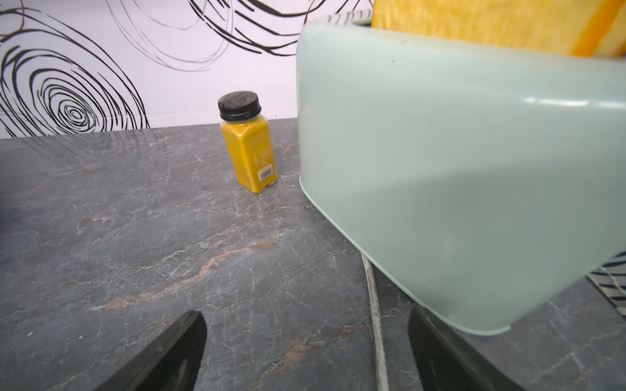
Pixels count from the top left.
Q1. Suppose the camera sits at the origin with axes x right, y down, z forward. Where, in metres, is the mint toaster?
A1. (0.072, -0.011, 0.104)

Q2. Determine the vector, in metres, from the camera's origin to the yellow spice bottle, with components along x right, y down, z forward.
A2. (-0.065, -0.047, 0.242)

